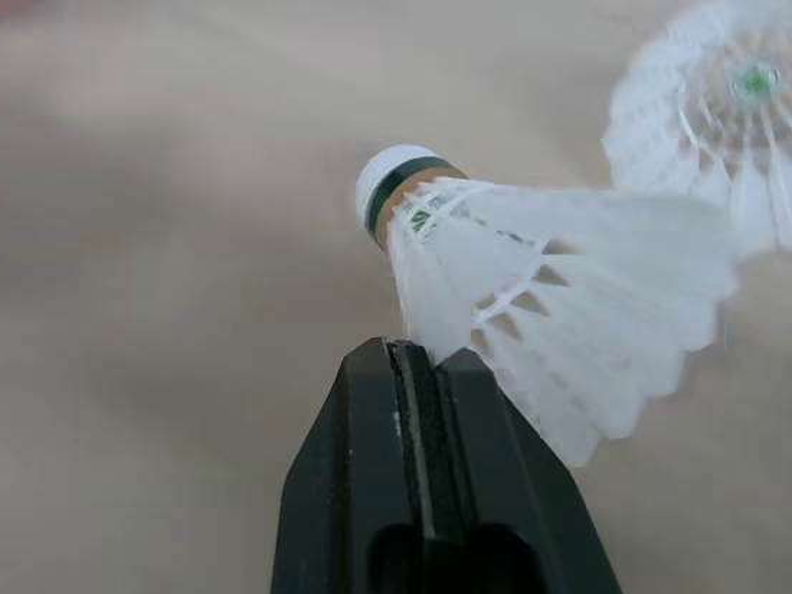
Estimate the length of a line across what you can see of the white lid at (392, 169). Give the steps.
Real size ≈ 2.3 cm
Opposite edges: (356, 203), (417, 146)
Apparent size = √((417 - 356)² + (203 - 146)²) = 83 px
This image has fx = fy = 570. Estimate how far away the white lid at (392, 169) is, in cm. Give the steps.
Depth = focal length × real size / apparent size = 570 × 2.3 / 83 = 15.8 cm
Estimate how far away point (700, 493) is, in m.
0.10
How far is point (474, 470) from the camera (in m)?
0.06
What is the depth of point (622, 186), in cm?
16.5
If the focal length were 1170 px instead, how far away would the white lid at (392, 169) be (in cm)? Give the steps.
Depth = focal length × real size / apparent size = 1170 × 2.3 / 83 = 32.4 cm
